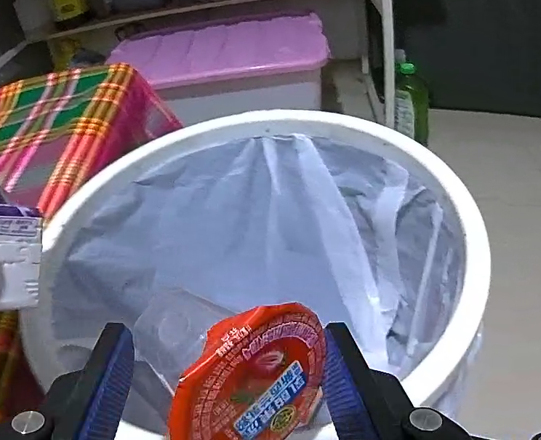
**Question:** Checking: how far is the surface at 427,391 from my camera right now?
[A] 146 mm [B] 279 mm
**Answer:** [A]

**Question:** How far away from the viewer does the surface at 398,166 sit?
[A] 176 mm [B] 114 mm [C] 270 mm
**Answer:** [C]

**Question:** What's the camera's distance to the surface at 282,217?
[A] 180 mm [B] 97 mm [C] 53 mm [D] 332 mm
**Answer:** [D]

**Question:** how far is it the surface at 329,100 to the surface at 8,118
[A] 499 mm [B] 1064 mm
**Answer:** [B]

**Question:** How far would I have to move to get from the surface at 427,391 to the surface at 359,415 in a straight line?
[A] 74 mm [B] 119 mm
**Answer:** [A]

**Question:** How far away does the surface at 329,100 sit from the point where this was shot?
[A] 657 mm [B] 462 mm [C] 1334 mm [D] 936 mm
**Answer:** [C]

